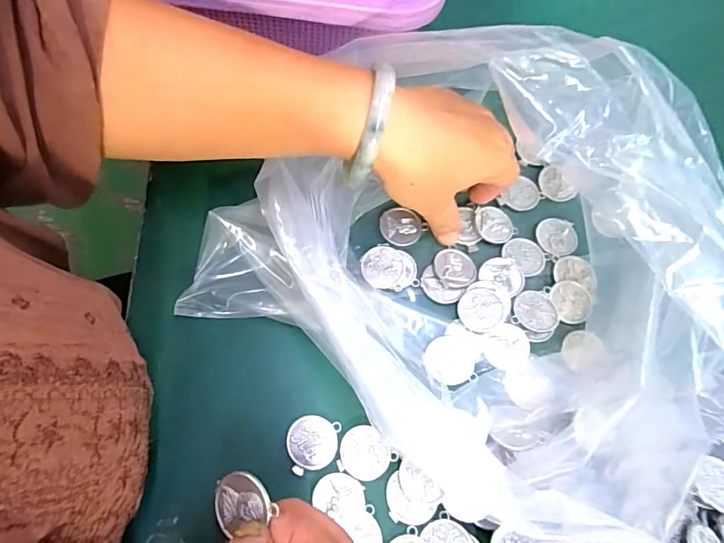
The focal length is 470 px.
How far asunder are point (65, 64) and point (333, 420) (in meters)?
0.231

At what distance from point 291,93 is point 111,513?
212mm

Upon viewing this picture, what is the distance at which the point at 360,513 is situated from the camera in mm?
265

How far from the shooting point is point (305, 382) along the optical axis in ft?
0.958

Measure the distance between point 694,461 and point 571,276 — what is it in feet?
0.407

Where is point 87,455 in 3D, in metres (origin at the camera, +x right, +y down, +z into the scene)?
(-0.107, 0.072, 0.175)

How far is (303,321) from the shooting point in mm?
293

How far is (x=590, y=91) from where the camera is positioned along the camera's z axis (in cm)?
22.1

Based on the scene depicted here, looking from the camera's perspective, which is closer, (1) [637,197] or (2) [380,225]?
(1) [637,197]

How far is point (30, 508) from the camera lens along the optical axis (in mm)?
155

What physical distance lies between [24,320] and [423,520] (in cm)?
22.4

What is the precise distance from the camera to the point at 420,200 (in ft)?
0.915

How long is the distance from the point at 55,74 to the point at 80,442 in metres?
0.161

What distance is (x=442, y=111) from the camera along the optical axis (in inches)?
10.39

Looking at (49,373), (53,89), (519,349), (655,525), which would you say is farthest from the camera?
(519,349)

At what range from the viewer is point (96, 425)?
179 millimetres

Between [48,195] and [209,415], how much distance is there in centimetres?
15.7

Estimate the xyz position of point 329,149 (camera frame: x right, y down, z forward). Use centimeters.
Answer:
(-1.8, -6.6, 25.3)

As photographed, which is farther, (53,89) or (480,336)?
(480,336)

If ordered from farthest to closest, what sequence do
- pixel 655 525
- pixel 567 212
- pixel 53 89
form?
pixel 567 212, pixel 655 525, pixel 53 89

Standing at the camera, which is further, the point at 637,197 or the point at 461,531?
the point at 461,531

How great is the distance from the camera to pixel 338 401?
289 mm

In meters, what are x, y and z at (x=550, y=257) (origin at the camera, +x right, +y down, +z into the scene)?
(0.130, -0.010, 0.342)
